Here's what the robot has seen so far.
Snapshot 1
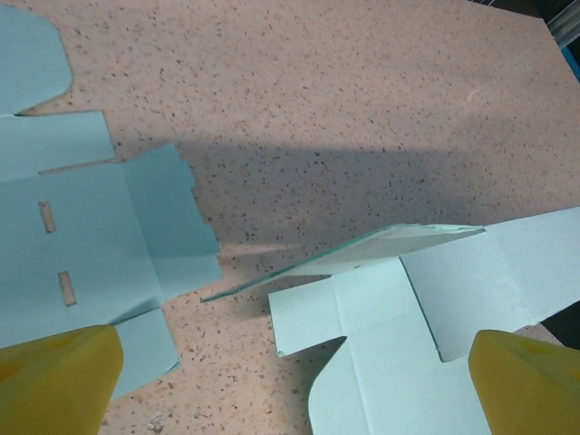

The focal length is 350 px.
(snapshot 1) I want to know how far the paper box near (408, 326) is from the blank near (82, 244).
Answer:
9.0 inches.
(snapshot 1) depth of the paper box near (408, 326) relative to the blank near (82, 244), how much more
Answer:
2.1 inches.
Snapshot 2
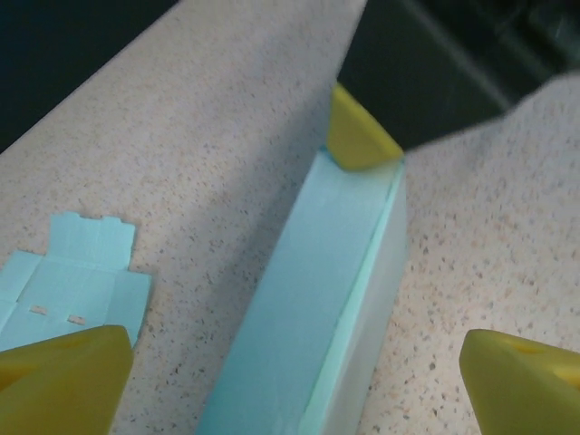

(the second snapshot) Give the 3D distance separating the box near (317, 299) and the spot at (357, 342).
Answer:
0.9 inches.
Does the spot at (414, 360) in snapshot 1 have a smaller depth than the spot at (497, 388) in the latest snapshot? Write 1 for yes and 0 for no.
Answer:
0
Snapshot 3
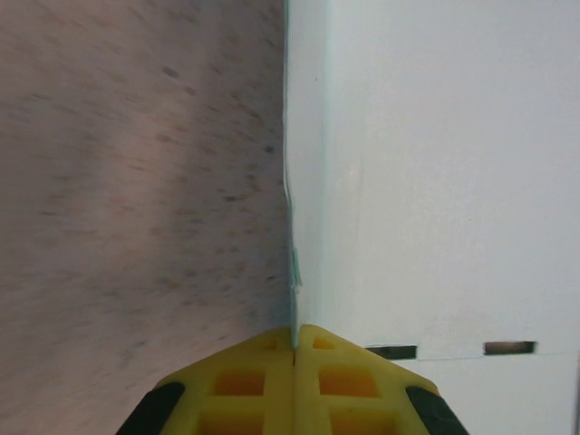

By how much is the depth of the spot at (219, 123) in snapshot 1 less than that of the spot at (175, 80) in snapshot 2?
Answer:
5.3 inches.
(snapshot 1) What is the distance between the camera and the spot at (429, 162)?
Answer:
13.7 inches.
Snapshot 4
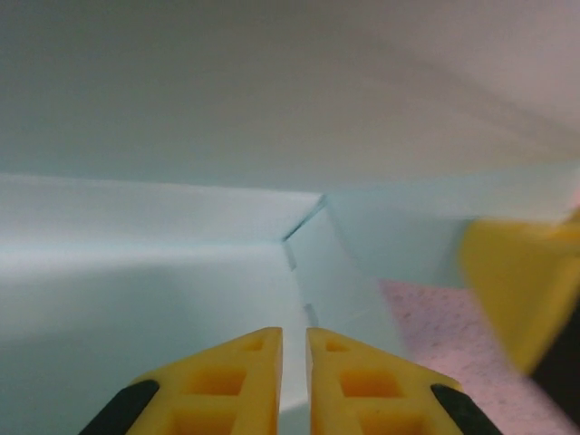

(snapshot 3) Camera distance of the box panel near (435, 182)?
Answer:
5.0 inches.
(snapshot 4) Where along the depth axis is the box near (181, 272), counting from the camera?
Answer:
6.2 inches.
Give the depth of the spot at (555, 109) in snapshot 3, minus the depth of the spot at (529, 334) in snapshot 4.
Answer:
1.6 inches.
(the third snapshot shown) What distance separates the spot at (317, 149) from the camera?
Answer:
5.1 inches.
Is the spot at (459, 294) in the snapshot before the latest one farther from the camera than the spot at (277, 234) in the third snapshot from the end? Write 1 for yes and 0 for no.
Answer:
0
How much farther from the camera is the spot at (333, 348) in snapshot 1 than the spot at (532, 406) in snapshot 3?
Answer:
4.3 inches.
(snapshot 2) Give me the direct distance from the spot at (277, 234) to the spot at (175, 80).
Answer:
10.0 inches.
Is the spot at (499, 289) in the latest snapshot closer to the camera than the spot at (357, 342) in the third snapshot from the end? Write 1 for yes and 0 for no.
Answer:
1
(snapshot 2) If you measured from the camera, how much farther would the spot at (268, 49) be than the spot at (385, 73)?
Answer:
10.7 inches.
